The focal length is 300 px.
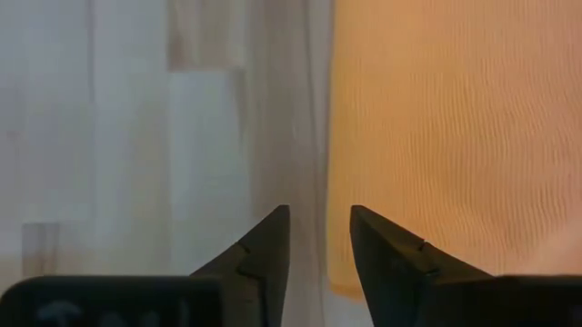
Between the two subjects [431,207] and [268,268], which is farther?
[431,207]

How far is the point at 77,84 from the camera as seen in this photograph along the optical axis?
0.17 metres

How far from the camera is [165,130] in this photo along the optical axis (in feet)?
0.53

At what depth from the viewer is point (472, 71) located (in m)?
0.15

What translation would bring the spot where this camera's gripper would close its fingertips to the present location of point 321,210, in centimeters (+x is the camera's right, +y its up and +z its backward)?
(0.5, -0.5, -4.3)

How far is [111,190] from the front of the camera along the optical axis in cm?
16.1

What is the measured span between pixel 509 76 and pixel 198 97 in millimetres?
162

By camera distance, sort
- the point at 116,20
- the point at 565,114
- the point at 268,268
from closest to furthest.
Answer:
the point at 268,268 → the point at 565,114 → the point at 116,20

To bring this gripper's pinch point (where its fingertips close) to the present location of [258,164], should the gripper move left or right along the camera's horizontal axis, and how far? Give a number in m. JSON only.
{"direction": "left", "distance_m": 0.028}

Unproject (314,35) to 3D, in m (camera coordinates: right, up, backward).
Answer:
(0.012, 0.070, -0.158)

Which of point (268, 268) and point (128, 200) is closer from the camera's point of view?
point (268, 268)

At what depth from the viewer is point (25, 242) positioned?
163 millimetres

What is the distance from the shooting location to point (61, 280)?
3.5 centimetres

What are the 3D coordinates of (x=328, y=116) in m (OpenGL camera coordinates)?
(0.019, 0.026, -0.155)

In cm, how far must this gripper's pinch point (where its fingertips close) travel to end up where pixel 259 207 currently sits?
5.3

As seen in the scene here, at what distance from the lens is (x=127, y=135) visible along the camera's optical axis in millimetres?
162

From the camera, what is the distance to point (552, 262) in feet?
0.47

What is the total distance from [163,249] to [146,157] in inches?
1.99

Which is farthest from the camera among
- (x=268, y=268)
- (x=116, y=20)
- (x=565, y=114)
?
(x=116, y=20)

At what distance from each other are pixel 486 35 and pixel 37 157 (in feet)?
0.83

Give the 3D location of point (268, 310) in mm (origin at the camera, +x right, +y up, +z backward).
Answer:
(-5, -31, -63)

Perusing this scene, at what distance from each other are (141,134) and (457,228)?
0.17m

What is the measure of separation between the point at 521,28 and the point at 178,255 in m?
0.21

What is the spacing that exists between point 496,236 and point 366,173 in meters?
0.07

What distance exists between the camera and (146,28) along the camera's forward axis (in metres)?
0.17

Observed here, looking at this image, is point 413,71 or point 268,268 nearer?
point 268,268

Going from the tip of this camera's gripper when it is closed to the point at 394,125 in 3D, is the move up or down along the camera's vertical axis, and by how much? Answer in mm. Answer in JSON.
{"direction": "up", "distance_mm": 39}
